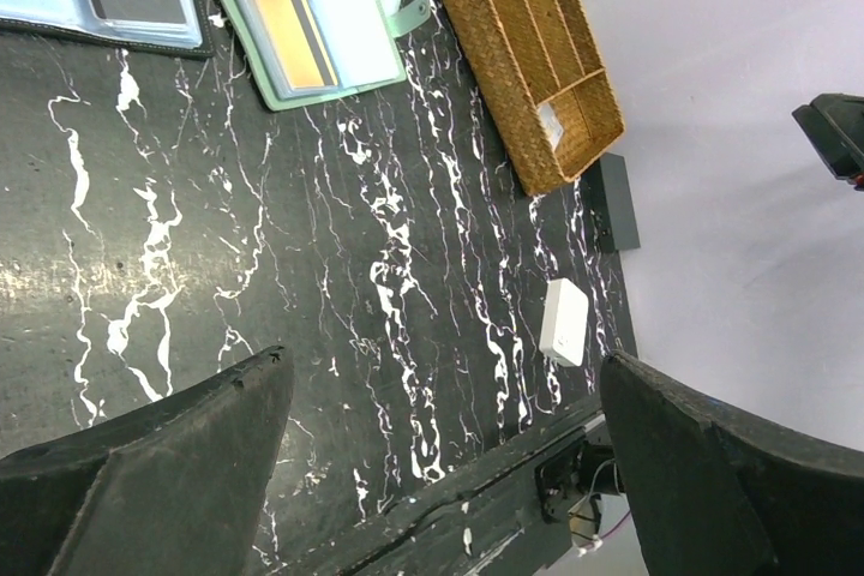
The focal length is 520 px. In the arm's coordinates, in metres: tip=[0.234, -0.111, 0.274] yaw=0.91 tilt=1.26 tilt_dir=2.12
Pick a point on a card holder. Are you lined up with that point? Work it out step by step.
Card holder: pixel (160, 27)
Where the gripper would land if it went straight down: (131, 383)
Gap right in the picture ≈ -0.019 m (measured in the arm's xy plane; from this camera angle, the point appears right of the landing spot)
Gap up in the picture ≈ 0.236 m
Picture right, in the arm's axes = (cos(yaw), sin(yaw)) = (cos(0.91), sin(0.91)) = (0.614, 0.790)
Picture up, in the arm's axes = (-sin(yaw), cos(yaw)) = (-0.790, 0.614)
Move = gap right · picture right + gap up · picture up = -0.019 · (0.614, 0.790) + 0.236 · (-0.790, 0.614) = (-0.198, 0.130) m
New position = tip + move = (0.234, -0.111) + (-0.198, 0.130) = (0.036, 0.019) m
Distance to move = √((-0.198)² + 0.130²) = 0.237 m
Lined up (within 0.02 m)? 0.237 ≥ 0.02, so no
